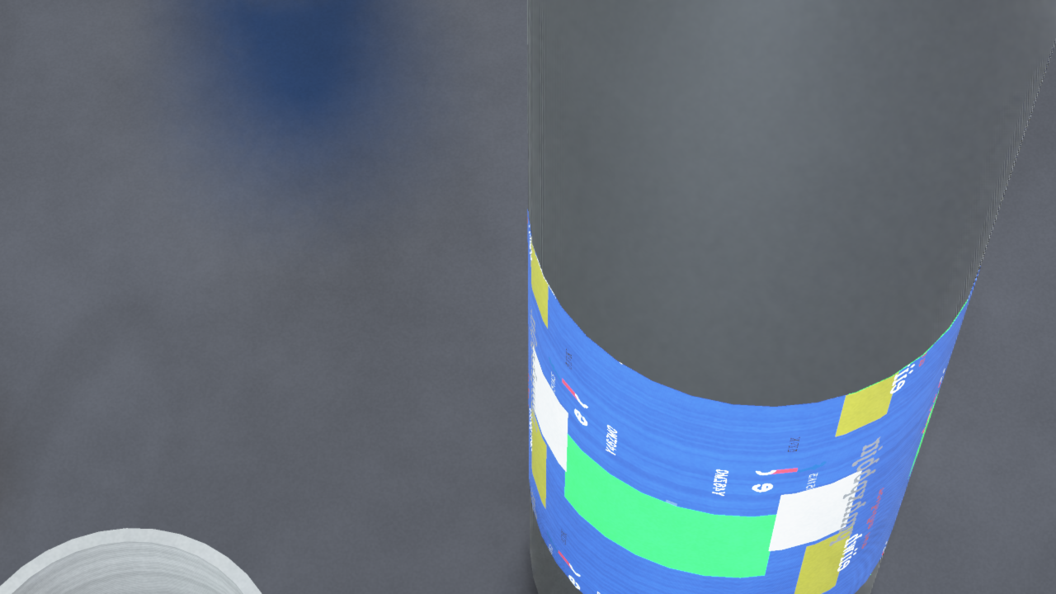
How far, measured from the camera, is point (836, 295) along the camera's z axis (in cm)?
35.3

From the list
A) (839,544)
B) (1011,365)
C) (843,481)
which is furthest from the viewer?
(1011,365)

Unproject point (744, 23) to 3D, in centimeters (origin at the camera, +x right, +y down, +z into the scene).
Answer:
(3.2, -4.0, 30.9)

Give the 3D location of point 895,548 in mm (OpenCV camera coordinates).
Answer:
(94, 64, 539)

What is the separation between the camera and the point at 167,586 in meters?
0.452

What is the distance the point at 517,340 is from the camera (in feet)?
1.876

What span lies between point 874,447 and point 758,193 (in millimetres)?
102

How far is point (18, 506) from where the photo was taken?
0.546 metres

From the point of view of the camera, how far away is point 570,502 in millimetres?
458

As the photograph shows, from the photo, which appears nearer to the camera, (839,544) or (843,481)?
(843,481)

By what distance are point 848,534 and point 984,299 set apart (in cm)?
15.1

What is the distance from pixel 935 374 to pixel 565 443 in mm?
78

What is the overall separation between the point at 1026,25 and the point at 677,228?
6.4 cm

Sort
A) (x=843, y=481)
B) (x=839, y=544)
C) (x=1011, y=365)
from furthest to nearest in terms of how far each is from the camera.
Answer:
(x=1011, y=365) → (x=839, y=544) → (x=843, y=481)

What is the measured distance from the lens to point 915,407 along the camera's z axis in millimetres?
413

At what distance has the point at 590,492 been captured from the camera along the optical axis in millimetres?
444

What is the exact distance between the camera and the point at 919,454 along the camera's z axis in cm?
55.3

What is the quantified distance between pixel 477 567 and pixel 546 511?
0.202 feet

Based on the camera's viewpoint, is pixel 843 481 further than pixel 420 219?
No

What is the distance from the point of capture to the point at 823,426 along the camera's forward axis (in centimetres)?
39.5

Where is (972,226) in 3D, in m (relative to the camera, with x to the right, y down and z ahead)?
(0.075, -0.012, 0.358)

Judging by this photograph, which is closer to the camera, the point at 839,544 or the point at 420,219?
the point at 839,544

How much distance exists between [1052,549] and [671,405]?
187mm
